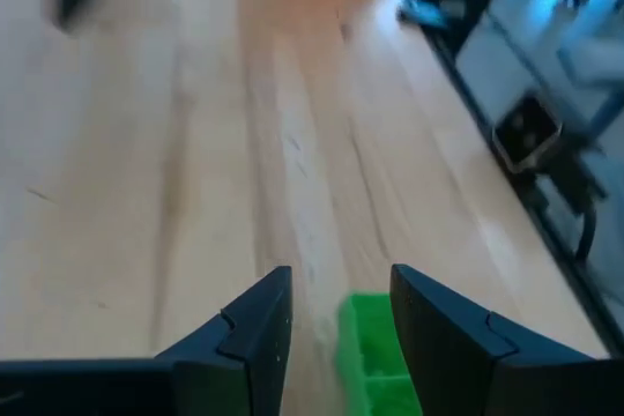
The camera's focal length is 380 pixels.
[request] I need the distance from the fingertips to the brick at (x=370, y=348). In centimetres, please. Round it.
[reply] 8 cm
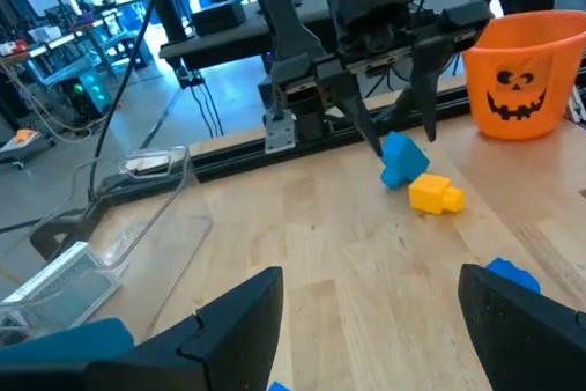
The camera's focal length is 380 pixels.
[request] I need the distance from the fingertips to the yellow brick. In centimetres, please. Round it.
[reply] 32 cm
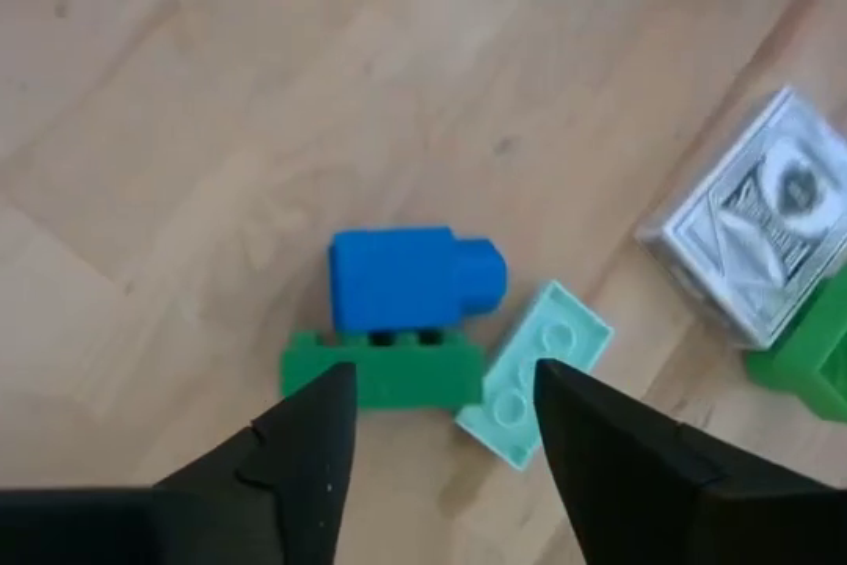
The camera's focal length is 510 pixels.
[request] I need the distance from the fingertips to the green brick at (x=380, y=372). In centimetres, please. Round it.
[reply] 5 cm
